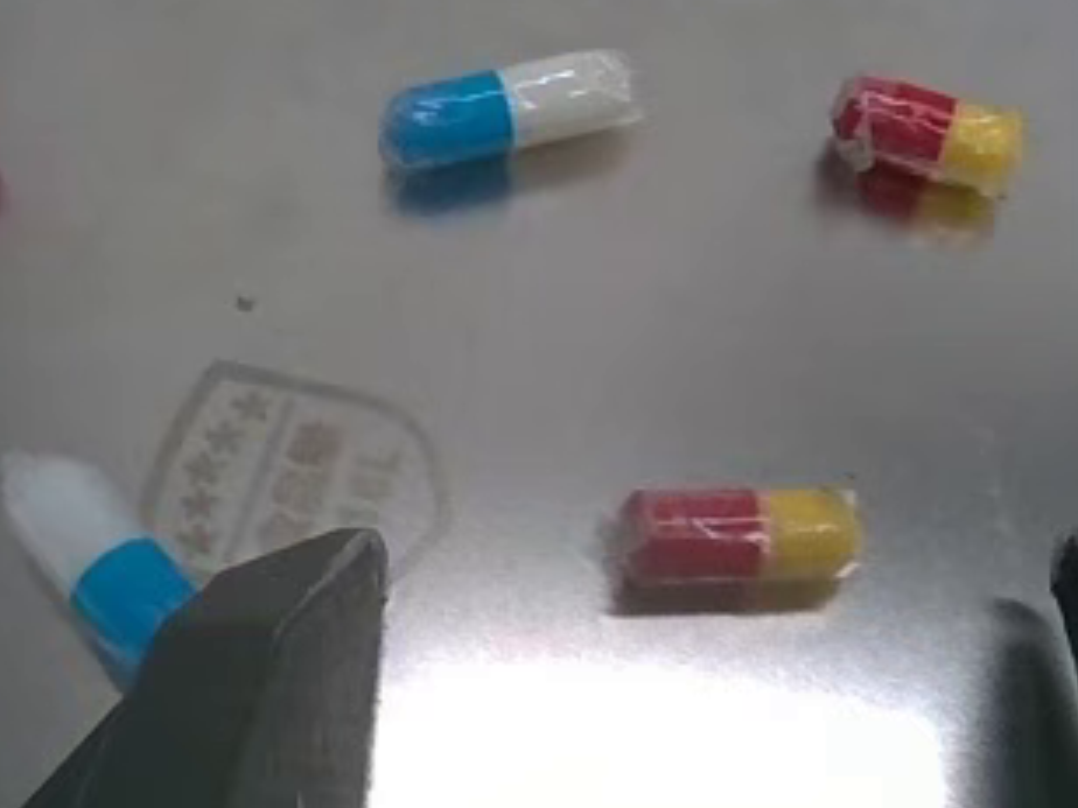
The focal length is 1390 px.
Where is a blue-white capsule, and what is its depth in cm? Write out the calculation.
Pixel: (481, 117)
Edges: (381, 138), (631, 85)
Span in the image = sqrt((631 - 381)**2 + (138 - 85)**2) = 256 px
True span ~ 2.4 cm
Depth = focal length * true span / span in the image = 1390 * 2.4 / 256 = 13.0 cm
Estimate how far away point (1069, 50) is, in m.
0.143
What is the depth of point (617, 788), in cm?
9.9
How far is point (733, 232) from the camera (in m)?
0.127
